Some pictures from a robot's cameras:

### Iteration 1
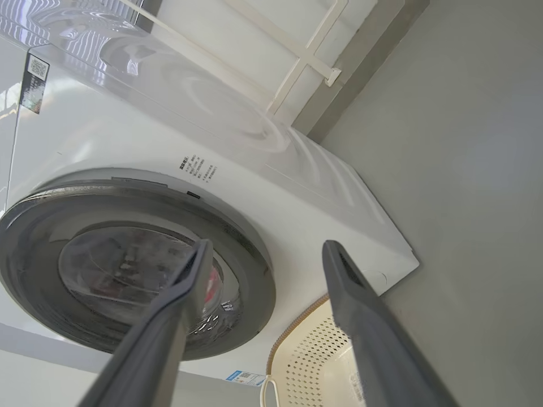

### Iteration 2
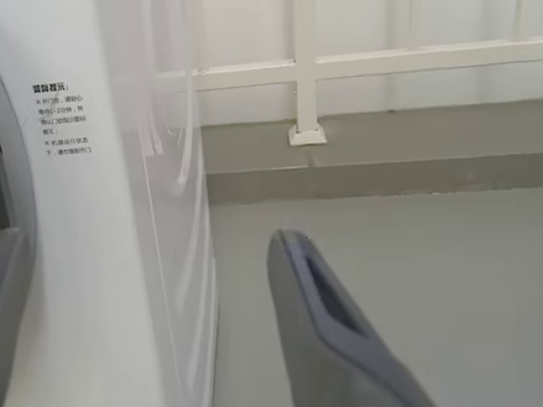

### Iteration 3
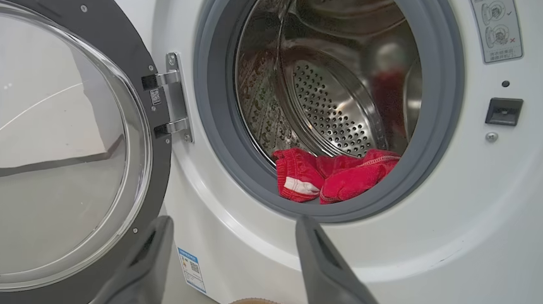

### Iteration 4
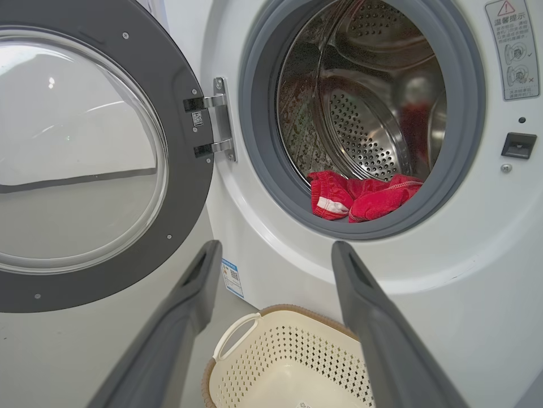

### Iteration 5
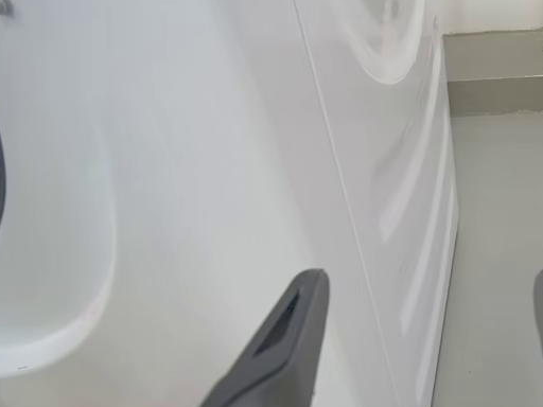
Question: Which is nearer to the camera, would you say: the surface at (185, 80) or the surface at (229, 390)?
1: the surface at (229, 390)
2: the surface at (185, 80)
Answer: 1

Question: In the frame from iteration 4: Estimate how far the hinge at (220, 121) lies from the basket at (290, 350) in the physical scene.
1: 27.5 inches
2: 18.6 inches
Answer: 2

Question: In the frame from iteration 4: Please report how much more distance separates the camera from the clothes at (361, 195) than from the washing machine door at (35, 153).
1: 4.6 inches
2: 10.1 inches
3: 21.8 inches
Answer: 1

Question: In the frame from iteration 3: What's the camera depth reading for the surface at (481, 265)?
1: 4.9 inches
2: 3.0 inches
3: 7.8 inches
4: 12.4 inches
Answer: 4

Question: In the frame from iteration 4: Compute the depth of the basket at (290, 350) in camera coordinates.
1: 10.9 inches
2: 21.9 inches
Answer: 2

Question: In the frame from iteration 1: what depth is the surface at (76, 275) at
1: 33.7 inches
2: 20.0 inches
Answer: 2

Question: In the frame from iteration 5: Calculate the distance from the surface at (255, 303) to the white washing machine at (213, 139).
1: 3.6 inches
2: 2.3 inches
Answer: 1

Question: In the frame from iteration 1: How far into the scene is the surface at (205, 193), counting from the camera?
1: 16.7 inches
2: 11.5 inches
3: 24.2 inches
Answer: 1

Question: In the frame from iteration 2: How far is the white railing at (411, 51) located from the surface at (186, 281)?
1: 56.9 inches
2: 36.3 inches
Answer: 2

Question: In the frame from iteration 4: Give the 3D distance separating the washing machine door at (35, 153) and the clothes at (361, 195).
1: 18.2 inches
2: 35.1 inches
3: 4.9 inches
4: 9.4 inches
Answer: 1

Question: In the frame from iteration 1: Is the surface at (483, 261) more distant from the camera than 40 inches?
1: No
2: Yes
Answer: 1

